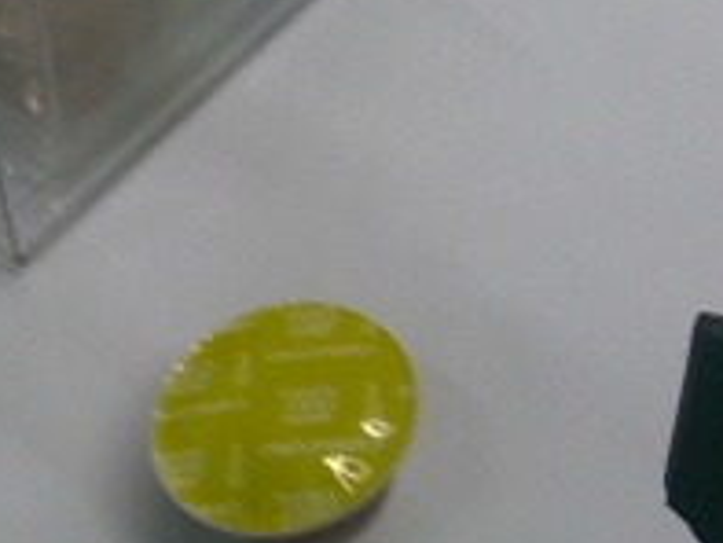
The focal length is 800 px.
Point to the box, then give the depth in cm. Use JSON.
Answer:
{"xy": [1, 23], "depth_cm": 13.9}

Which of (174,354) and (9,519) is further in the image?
(174,354)

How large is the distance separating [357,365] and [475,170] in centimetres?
10.5

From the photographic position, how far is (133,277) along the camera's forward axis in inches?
7.93

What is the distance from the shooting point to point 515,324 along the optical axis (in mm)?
221

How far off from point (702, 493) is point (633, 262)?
15.7cm

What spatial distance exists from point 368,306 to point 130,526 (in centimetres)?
8.3

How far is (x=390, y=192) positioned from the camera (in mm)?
235

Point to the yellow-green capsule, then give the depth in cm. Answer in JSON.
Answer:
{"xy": [284, 416], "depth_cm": 15.4}

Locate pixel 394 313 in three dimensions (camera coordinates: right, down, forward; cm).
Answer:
(0.8, 1.1, 21.4)

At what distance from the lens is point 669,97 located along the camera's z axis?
0.281 m

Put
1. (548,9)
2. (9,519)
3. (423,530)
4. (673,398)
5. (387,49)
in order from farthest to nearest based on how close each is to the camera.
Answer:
(548,9) > (387,49) > (673,398) > (423,530) > (9,519)

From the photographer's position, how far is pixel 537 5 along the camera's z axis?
0.962 ft

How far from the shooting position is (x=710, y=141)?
27.4 centimetres

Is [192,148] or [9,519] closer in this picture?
[9,519]

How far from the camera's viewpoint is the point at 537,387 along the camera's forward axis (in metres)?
0.213

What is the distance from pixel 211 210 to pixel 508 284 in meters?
0.084

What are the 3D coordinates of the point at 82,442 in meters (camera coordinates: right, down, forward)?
(-0.064, 0.040, 0.176)

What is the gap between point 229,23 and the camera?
0.239 metres
